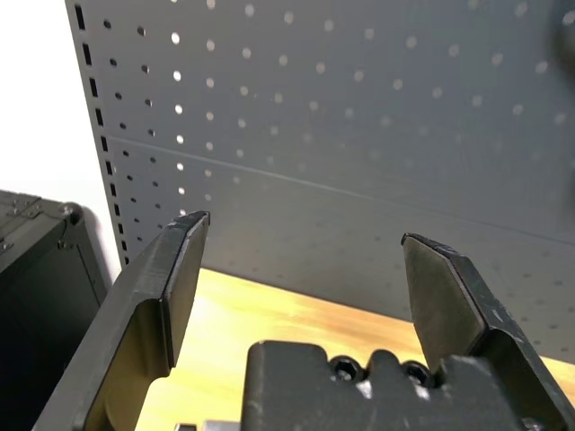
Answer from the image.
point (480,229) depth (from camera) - 0.264 metres
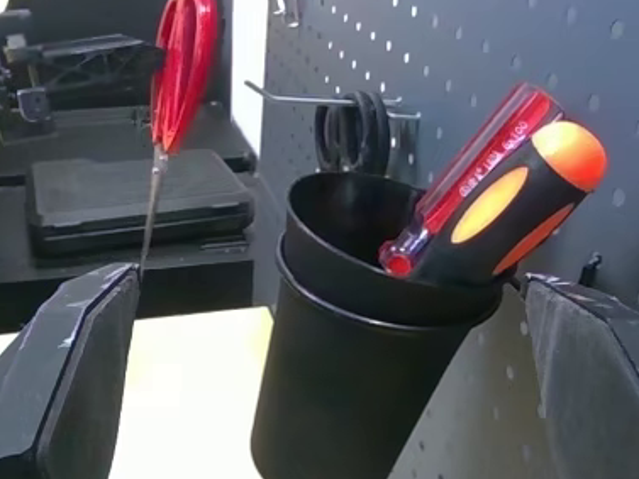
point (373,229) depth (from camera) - 0.282 metres
